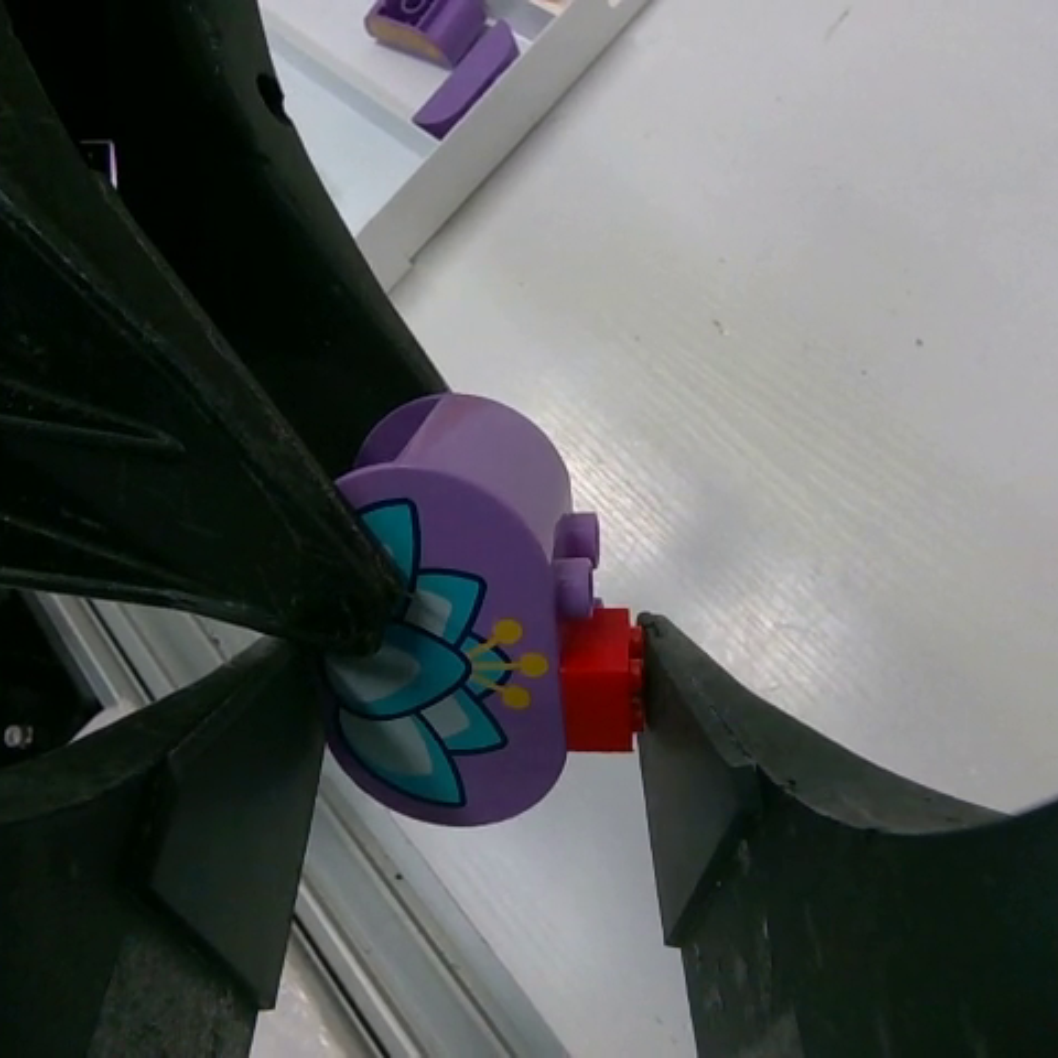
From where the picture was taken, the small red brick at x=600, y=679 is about 5 inches away.
